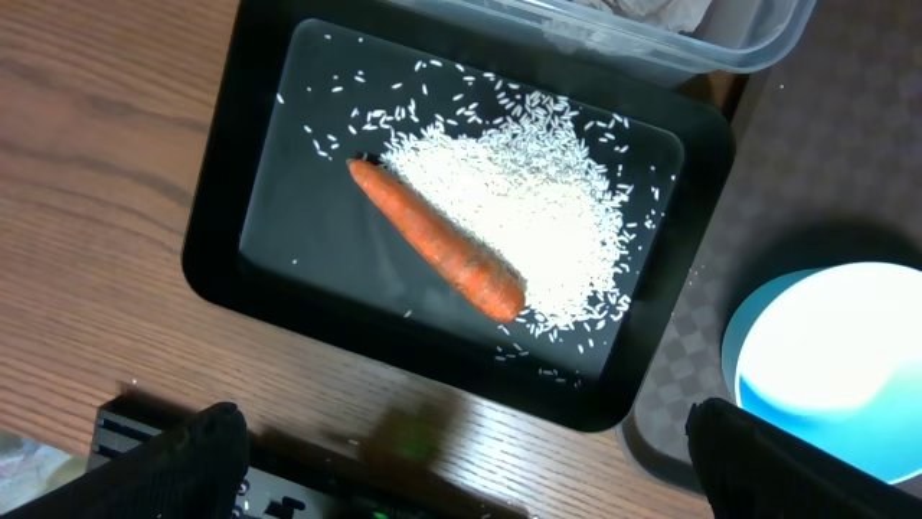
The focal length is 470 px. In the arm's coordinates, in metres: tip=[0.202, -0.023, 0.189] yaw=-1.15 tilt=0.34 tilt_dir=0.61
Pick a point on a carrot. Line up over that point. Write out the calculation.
Carrot: pixel (471, 271)
Going straight down, the gripper lands at: (483, 284)
Gap right in the image ≈ -0.007 m
Gap up in the image ≈ 0.006 m
Image right, in the arm's axes = (cos(yaw), sin(yaw)) = (cos(-1.15), sin(-1.15)) = (0.408, -0.913)
Image up, in the arm's axes = (-sin(yaw), cos(yaw)) = (0.913, 0.408)
Move = gap right × image right + gap up × image up = -0.007 × (0.408, -0.913) + 0.006 × (0.913, 0.408) = (0.003, 0.009) m
Target = tip + move = (0.202, -0.023) + (0.003, 0.009) = (0.205, -0.014) m
Length of the move = √(0.003² + 0.009²) = 0.009 m
Lined up before the move (within 0.02 m)? 0.009 < 0.02, so yes
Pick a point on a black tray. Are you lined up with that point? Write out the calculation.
Black tray: pixel (309, 215)
Going straight down, the gripper lands at: (483, 284)
Gap right in the image ≈ -0.112 m
Gap up in the image ≈ 0.037 m
Image right, in the arm's axes = (cos(yaw), sin(yaw)) = (cos(-1.15), sin(-1.15)) = (0.408, -0.913)
Image up, in the arm's axes = (-sin(yaw), cos(yaw)) = (0.913, 0.408)
Move = gap right × image right + gap up × image up = -0.112 × (0.408, -0.913) + 0.037 × (0.913, 0.408) = (-0.012, 0.117) m
Target = tip + move = (0.202, -0.023) + (-0.012, 0.117) = (0.190, 0.094) m
Length of the move = √((-0.012)² + 0.117²) = 0.118 m
Lined up (within 0.02 m)? 0.118 ≥ 0.02, so no
